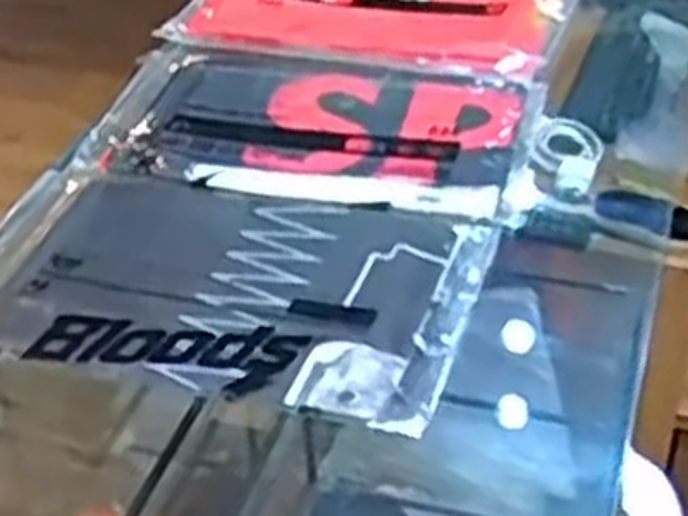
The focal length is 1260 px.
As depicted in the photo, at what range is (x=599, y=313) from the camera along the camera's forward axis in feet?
4.963

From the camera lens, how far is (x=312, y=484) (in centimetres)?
154.5

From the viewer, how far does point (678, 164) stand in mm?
1615

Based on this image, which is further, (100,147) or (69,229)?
(100,147)

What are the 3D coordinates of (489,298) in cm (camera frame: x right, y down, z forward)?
(17.3, 5.0, 154.2)

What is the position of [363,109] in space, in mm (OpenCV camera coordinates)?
(13, -105, 908)

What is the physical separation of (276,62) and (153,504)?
747 mm

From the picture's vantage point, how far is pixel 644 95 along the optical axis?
1.547 meters

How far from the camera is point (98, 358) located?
66.4cm

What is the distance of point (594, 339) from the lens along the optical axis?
5.005 feet

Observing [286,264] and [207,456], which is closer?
[286,264]

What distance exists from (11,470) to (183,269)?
58.09 inches

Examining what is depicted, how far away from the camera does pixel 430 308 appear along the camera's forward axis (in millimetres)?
712

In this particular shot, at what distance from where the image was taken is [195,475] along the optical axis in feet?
4.992

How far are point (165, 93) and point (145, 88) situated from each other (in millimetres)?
27

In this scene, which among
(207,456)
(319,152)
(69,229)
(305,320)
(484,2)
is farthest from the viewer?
(207,456)

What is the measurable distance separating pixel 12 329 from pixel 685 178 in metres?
1.140

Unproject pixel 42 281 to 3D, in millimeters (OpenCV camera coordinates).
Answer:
(-179, 14, 735)

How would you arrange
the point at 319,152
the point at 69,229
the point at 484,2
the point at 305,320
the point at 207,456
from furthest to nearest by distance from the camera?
1. the point at 207,456
2. the point at 484,2
3. the point at 319,152
4. the point at 69,229
5. the point at 305,320

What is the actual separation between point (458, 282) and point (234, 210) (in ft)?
0.525

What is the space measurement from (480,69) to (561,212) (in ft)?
1.866

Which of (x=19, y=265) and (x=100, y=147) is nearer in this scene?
(x=19, y=265)

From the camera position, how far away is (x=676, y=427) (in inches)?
69.32
